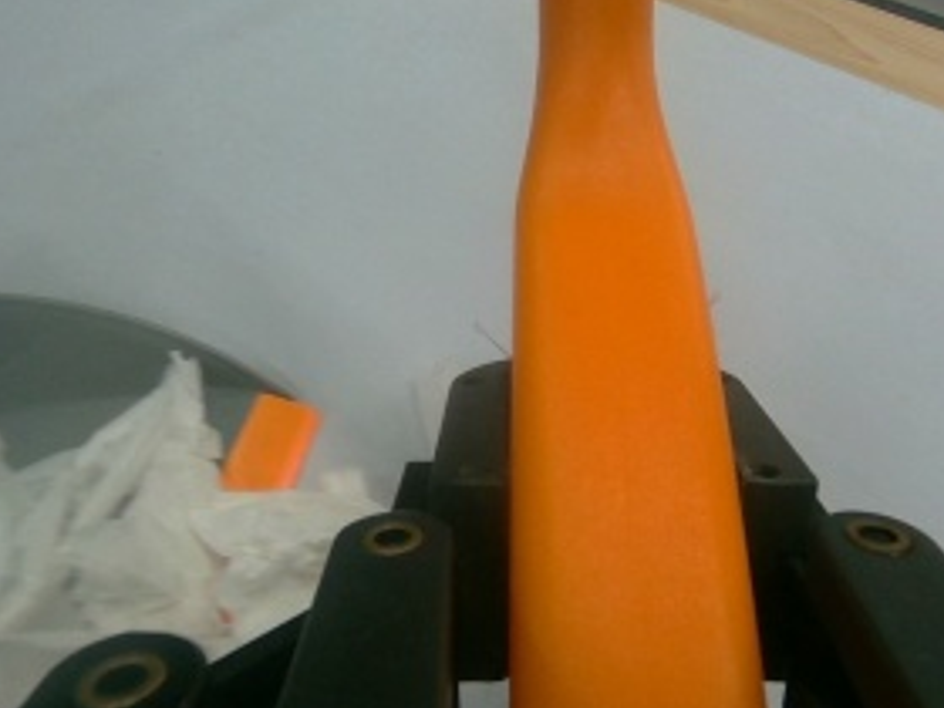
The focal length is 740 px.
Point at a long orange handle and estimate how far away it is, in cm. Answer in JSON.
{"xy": [638, 692], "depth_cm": 6.4}
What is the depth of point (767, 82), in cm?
29.3
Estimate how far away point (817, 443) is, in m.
0.20
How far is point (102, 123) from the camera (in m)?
0.28
